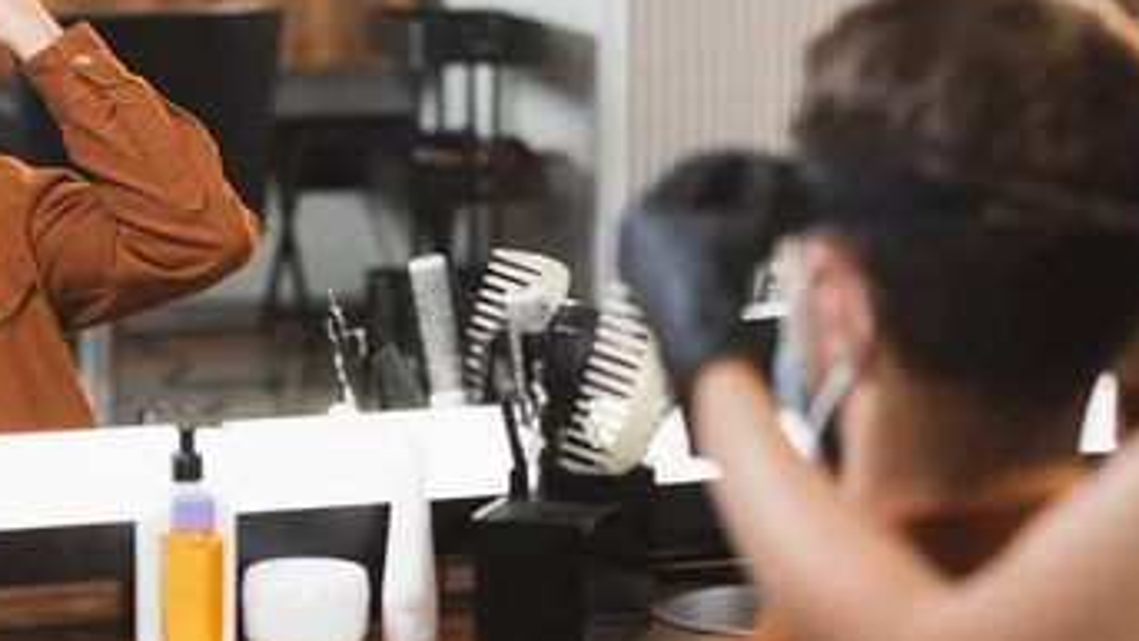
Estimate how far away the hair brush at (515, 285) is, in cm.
298.6
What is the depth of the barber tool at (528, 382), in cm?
278.2
